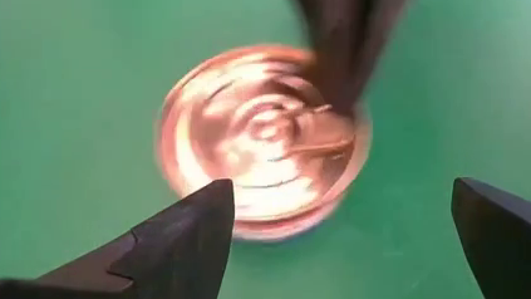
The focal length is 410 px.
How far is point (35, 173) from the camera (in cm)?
20.9
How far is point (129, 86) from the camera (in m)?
0.241
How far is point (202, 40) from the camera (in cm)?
26.3
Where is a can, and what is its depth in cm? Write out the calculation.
Location: (264, 137)
Edges: (197, 66), (320, 220)
Apparent size = √((320 - 197)² + (220 - 66)²) = 197 px
True size ≈ 9.3 cm
Depth = focal length · true size / apparent size = 410 · 9.3 / 197 = 19.4 cm
